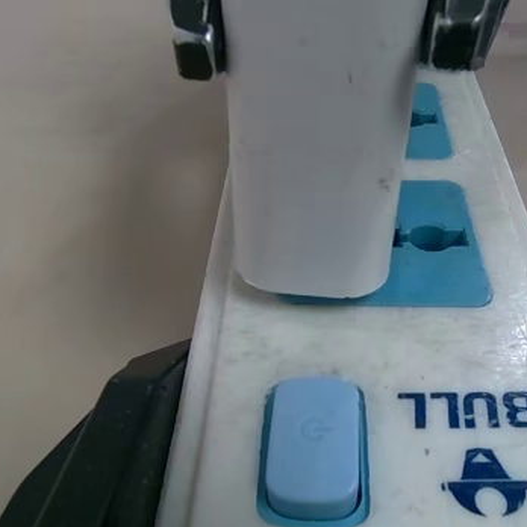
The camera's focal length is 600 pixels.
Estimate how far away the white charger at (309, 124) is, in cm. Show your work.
True size ≈ 2.3 cm
Opposite edges: (229, 124), (408, 124)
Size in pixels = 408 - 229 = 179 px
Distance from the camera = focal length · true size / size in pixels = 600 · 2.3 / 179 = 7.7 cm
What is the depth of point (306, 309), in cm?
9.3
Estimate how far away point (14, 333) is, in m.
0.128
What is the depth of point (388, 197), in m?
0.082
